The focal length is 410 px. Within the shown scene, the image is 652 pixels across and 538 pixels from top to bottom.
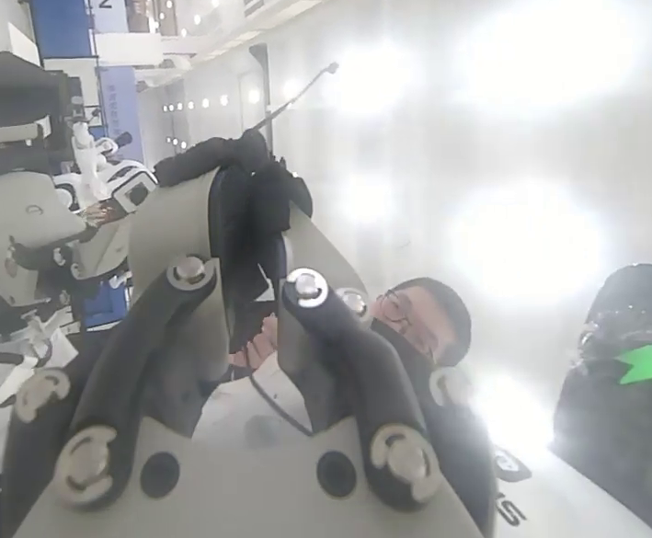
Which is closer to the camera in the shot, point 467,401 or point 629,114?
point 467,401

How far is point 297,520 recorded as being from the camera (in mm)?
70

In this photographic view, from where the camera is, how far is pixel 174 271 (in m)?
0.101

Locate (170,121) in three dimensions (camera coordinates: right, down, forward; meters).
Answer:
(-2.936, -2.767, 6.901)

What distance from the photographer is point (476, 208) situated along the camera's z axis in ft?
10.581

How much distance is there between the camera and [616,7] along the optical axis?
2120mm

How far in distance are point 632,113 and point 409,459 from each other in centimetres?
275.8

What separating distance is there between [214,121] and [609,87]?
5.792 metres

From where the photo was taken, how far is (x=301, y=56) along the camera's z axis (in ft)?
17.002

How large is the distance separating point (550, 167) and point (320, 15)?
3.563 m

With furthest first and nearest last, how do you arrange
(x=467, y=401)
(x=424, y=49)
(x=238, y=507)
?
(x=424, y=49), (x=467, y=401), (x=238, y=507)

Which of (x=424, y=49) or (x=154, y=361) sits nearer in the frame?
(x=154, y=361)

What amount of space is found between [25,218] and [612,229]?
277.3cm

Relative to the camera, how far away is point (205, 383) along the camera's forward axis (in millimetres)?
109

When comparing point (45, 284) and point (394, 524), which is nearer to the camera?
point (394, 524)

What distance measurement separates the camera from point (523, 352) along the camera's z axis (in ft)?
10.506

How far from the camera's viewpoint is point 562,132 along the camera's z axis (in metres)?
2.546

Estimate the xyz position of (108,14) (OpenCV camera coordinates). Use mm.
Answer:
(-3179, -3701, 4903)

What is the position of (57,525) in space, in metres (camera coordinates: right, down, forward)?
(-0.040, 0.037, 0.064)

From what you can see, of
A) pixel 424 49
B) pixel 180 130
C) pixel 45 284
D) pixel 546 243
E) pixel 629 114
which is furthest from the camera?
pixel 180 130

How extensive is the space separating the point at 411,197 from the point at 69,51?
195.34 inches

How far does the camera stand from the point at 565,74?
236.1 centimetres
